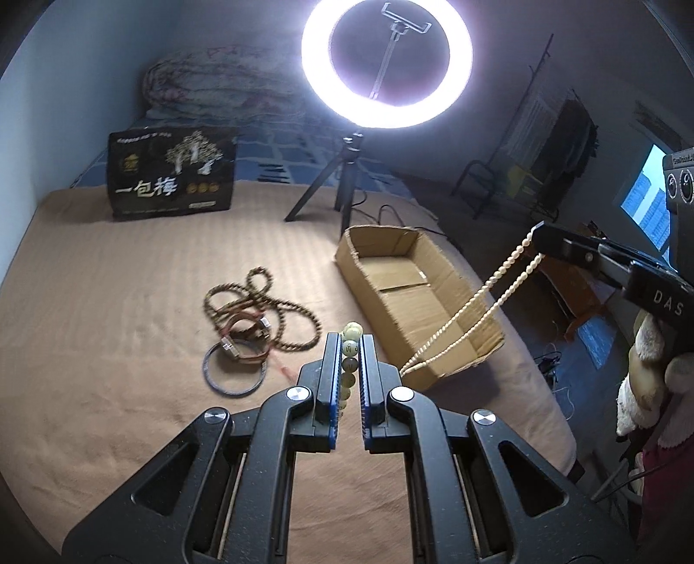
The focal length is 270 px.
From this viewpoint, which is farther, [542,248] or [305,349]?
[305,349]

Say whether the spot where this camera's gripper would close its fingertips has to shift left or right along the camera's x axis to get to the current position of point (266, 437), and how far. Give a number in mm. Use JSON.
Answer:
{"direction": "left", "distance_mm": 21}

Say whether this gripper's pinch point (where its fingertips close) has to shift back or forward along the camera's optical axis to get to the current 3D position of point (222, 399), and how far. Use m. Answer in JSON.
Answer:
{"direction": "forward", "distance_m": 0.098}

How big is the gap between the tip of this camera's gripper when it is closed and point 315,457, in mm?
174

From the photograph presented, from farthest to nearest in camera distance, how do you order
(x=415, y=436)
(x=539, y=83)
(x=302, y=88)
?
1. (x=539, y=83)
2. (x=302, y=88)
3. (x=415, y=436)

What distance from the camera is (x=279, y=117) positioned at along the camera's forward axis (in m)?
0.959

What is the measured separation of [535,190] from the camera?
1890 mm

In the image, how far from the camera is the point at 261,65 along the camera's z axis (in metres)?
0.751

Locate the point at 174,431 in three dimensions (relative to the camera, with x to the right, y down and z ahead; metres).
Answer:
(-0.168, 0.152, 0.183)

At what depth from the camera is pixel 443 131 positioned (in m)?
1.741

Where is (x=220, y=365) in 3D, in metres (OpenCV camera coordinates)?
(-0.138, 0.099, 0.255)

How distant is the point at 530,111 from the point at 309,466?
2.228 meters

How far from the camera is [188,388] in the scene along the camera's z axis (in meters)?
0.222

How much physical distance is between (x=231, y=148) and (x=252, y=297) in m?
0.257

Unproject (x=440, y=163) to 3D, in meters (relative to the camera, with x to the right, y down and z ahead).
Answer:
(0.758, -0.901, 1.962)

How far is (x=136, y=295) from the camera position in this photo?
26.5 cm

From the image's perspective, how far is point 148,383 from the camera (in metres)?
0.204

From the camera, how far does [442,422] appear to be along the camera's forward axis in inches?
2.53

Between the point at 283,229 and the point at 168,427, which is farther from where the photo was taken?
the point at 283,229

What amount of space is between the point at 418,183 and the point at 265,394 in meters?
1.963

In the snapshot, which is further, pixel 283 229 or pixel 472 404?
pixel 283 229

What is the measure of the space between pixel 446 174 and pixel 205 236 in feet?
6.971

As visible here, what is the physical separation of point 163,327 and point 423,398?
301mm

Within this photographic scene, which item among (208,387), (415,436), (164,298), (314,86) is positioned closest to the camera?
(415,436)

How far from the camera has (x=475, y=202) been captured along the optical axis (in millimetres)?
2015

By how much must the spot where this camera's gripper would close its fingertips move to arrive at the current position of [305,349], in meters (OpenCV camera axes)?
(-0.050, 0.055, 0.175)

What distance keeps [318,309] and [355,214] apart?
281 millimetres
